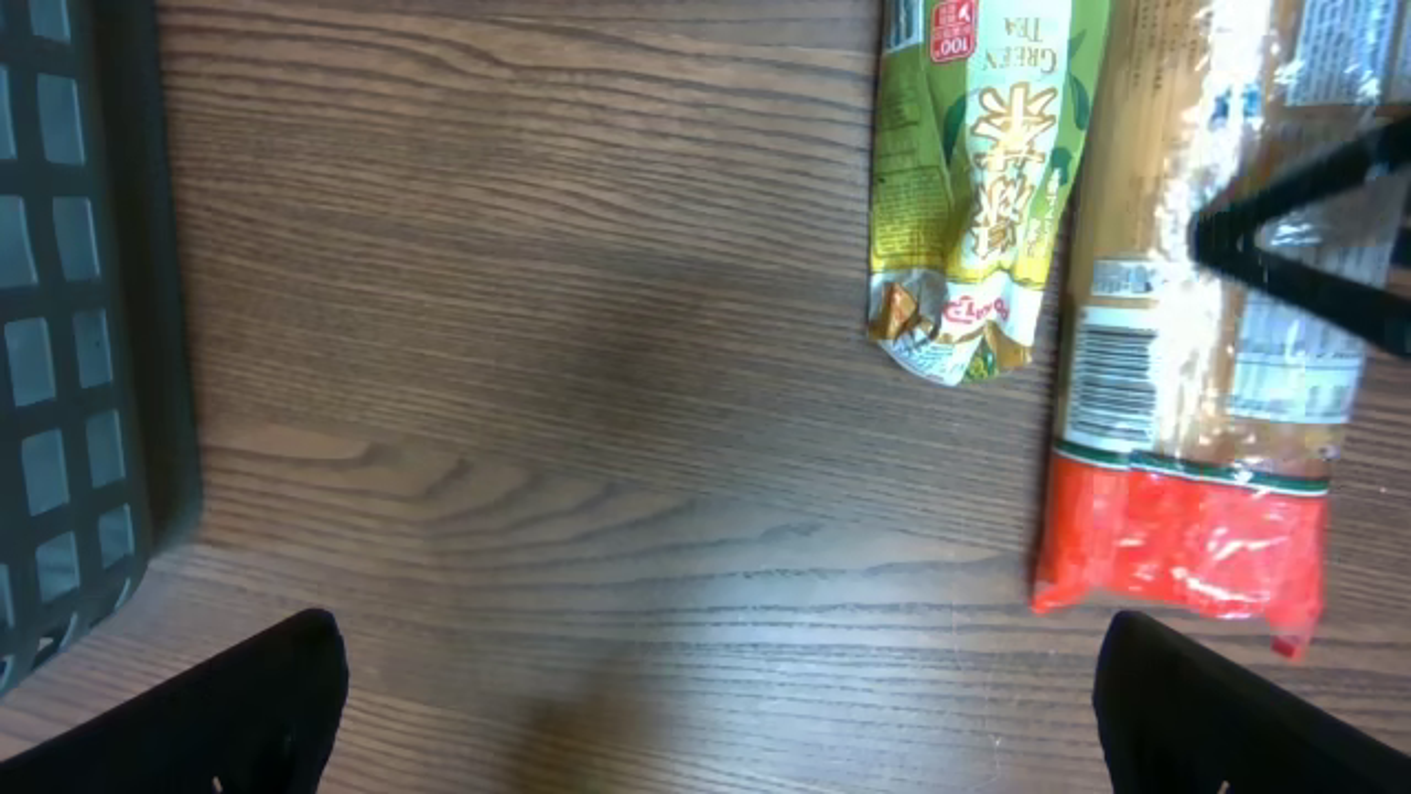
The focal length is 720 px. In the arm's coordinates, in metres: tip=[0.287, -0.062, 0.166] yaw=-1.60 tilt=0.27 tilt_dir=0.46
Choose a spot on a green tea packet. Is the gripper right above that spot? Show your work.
Green tea packet: pixel (993, 177)
Going straight down, the gripper lands at: (768, 388)
Gap right in the image ~ 0.062 m
Gap up in the image ~ 0.071 m
Image right, in the arm's axes = (cos(yaw), sin(yaw)) = (cos(-1.60), sin(-1.60)) = (-0.029, -1.000)
Image up, in the arm's axes = (-sin(yaw), cos(yaw)) = (1.000, -0.029)
Move = gap right * image right + gap up * image up = 0.062 * (-0.029, -1.000) + 0.071 * (1.000, -0.029) = (0.069, -0.064) m
New position = tip + move = (0.287, -0.062) + (0.069, -0.064) = (0.356, -0.126) m
Length of the move = sqrt(0.069**2 + (-0.064)**2) = 0.094 m
Lined up (within 0.02 m)? 0.094 >= 0.02, so no
